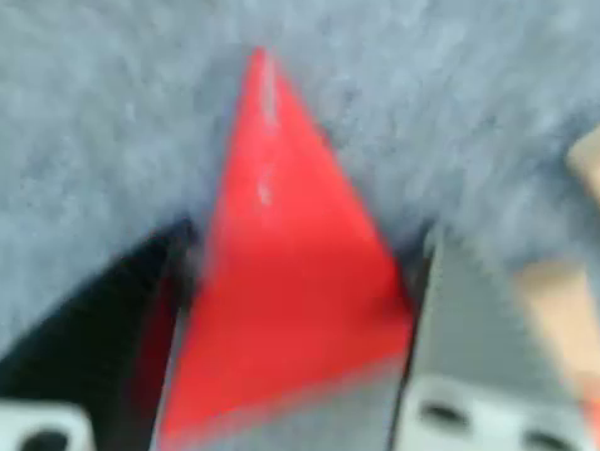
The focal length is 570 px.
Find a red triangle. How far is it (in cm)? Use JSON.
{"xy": [306, 295], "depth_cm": 11.3}
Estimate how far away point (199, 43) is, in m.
0.10
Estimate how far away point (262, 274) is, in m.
0.11
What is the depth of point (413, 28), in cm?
9.8
